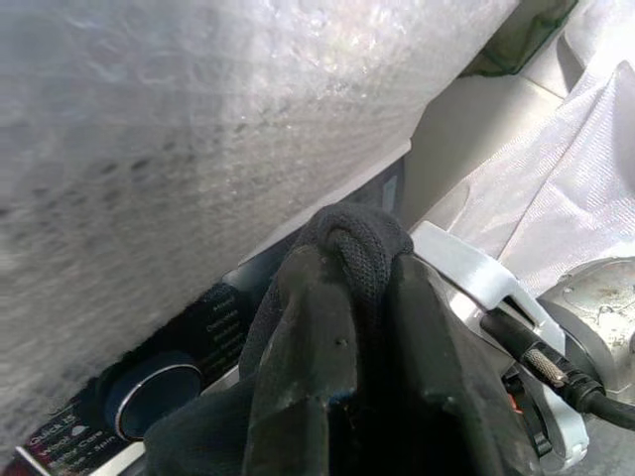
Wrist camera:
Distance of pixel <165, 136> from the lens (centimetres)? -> Roughly 8.9 cm
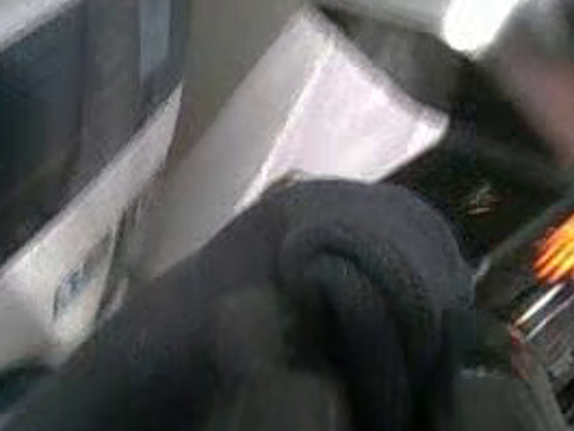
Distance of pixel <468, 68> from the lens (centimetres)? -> Roughly 11.6 cm
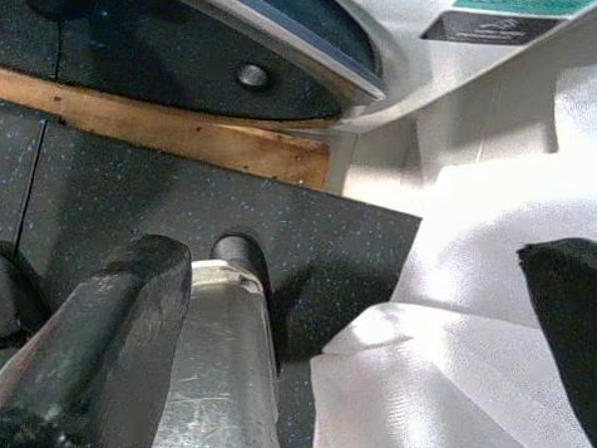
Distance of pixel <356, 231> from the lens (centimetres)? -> Roughly 64.4 cm
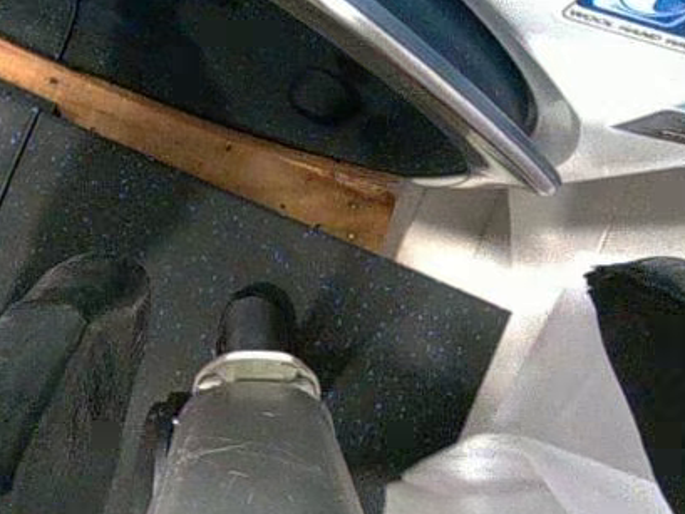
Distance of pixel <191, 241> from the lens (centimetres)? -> Roughly 62.0 cm
